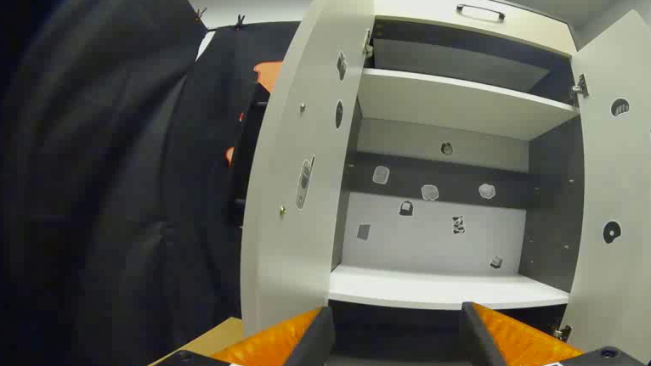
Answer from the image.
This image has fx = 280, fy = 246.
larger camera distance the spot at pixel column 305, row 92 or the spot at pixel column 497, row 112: the spot at pixel column 497, row 112
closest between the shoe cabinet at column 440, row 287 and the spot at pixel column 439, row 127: the shoe cabinet at column 440, row 287
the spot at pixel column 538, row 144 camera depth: 21.3 inches
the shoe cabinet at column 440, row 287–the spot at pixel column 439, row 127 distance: 18.4 inches
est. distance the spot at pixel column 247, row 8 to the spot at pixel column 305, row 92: 49.5 inches
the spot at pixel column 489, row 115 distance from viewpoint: 20.7 inches
